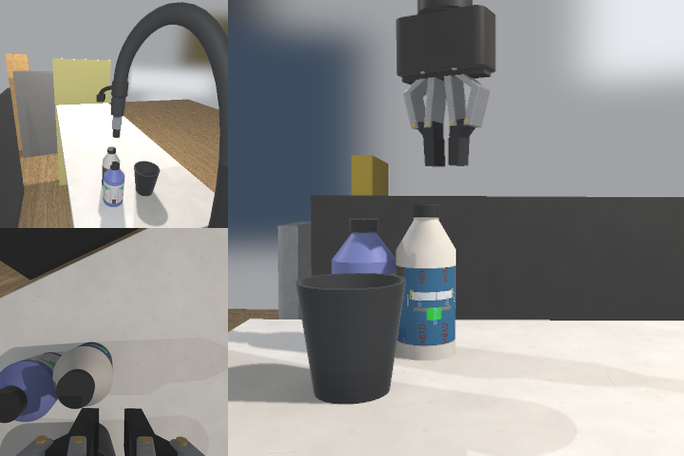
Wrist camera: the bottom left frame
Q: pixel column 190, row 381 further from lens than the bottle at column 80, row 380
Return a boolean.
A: True
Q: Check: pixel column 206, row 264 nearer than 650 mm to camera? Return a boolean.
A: True
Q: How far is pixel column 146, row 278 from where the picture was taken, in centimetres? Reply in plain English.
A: In camera coordinates, pixel column 146, row 278 has a depth of 31.2 cm.
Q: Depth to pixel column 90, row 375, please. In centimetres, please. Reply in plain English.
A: Pixel column 90, row 375 lies at roughly 17.1 cm from the camera.
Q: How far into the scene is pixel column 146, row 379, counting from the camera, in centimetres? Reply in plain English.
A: Pixel column 146, row 379 appears at a camera distance of 32.0 cm.
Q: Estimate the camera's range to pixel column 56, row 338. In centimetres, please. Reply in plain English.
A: Pixel column 56, row 338 lies at roughly 31.4 cm from the camera.
